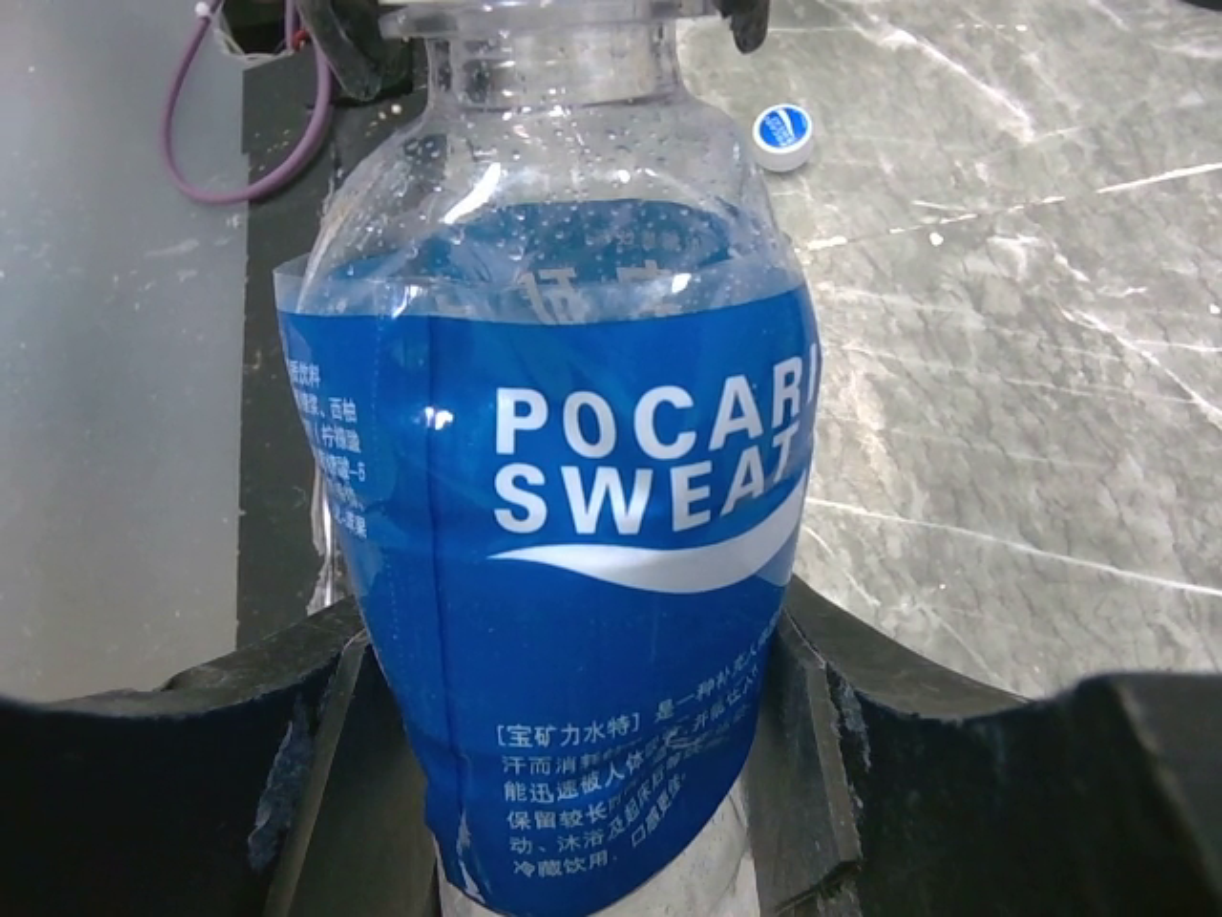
Query: Taking error as where the robot ended minus where it should be, in image x increasing rightward: if it should be at the white cap at (783, 134) but ended at the bottle at (548, 329), is the error positive or negative?
Result: negative
Query: Name the side of the white cap at (783, 134) where the bottle at (548, 329) is, left or right.
Result: left
Query: For the white cap at (783, 134) and the bottle at (548, 329) to be equally far from the camera by moving only the bottle at (548, 329), should the bottle at (548, 329) go toward the camera or away from the camera?
Result: away from the camera
Query: Is the sign of range_to(the white cap at (783, 134)) minus range_to(the bottle at (548, 329)) negative or positive?
Result: positive
